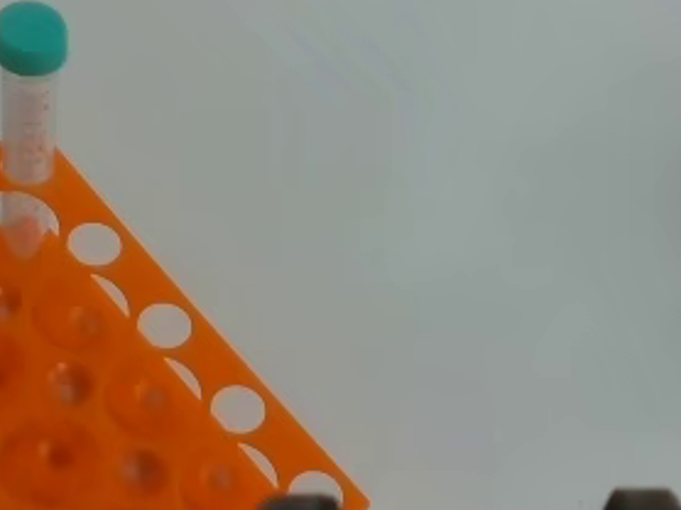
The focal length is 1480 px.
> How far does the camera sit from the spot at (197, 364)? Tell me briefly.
45.8cm.
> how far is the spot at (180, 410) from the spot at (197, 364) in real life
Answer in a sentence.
It's about 1.5cm.
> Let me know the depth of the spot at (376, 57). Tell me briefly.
About 57.6cm from the camera.
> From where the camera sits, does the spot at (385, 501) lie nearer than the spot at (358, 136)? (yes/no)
yes
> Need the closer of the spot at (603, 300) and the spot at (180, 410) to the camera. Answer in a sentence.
That's the spot at (180, 410).
